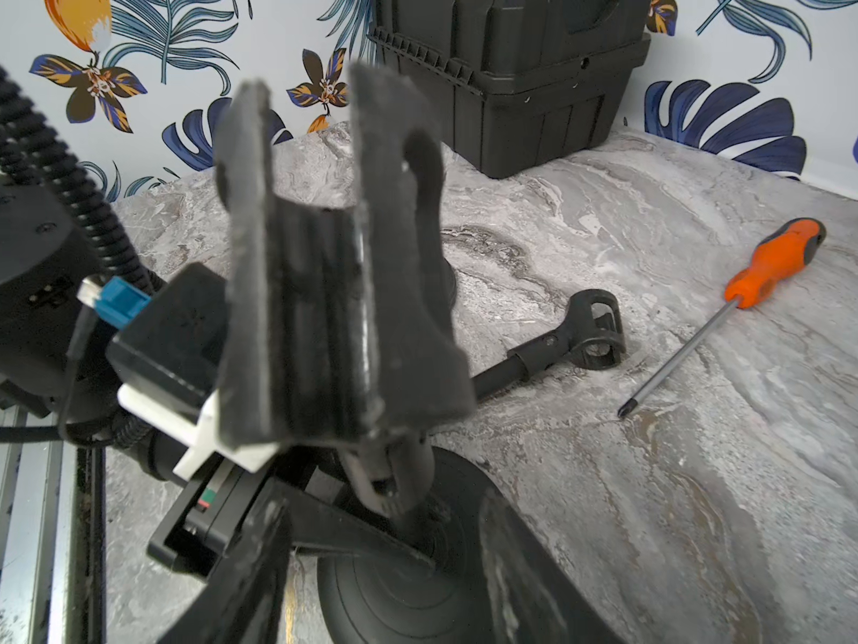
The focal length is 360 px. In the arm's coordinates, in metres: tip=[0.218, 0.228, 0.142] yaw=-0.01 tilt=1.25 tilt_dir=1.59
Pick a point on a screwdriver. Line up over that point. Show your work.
Screwdriver: pixel (786, 251)
Going straight down, the gripper lands at: (409, 608)
Offset right in the picture ~ 0.313 m
Offset up in the picture ~ 0.211 m
Picture right, in the arm's axes = (cos(yaw), sin(yaw)) = (cos(-0.01), sin(-0.01)) = (1.000, -0.010)
Picture up, in the arm's axes = (-sin(yaw), cos(yaw)) = (0.010, 1.000)
Move = offset right * picture right + offset up * picture up = 0.313 * (1.000, -0.010) + 0.211 * (0.010, 1.000) = (0.315, 0.208) m
Goal = tip + move = (0.218, 0.228) + (0.315, 0.208) = (0.533, 0.436) m
Distance to move = sqrt(0.315**2 + 0.208**2) = 0.377 m
Lined up before moving (within 0.02 m)? 0.377 >= 0.02, so no
